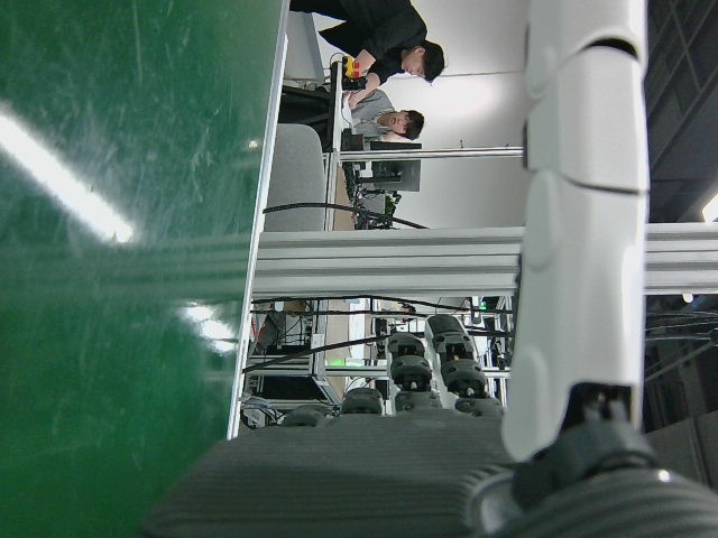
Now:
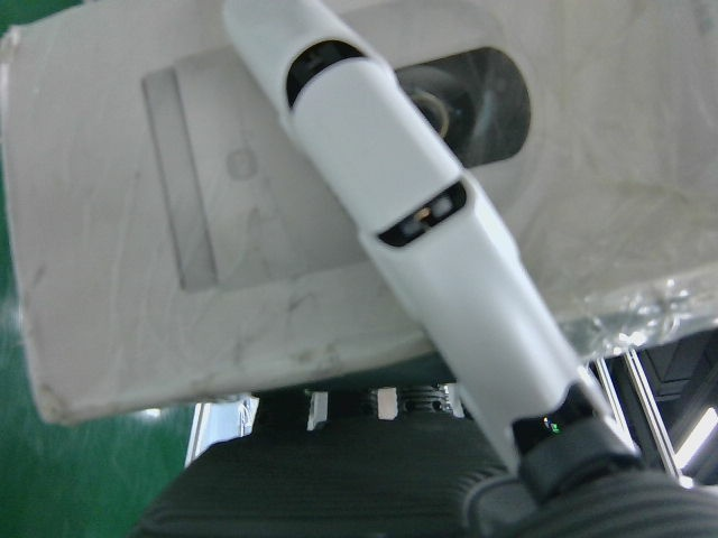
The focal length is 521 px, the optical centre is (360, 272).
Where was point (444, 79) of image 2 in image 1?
out of view
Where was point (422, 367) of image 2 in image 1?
on the gripper
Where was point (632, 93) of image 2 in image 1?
out of view
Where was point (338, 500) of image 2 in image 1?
on the gripper
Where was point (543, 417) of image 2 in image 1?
on the gripper
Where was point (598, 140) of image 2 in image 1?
out of view
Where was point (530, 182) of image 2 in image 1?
out of view
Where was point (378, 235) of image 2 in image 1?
moved
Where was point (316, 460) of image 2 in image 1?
on the gripper
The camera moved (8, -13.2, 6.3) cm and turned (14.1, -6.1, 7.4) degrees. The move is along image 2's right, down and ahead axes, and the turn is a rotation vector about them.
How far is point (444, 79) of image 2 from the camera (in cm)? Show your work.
In image 1: out of view, so can't triangulate
Depth by eye ≈ 10.5 cm
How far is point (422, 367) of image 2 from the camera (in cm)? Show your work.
In image 1: it moves with the camera, so can't triangulate
Depth by eye ≈ 10.5 cm
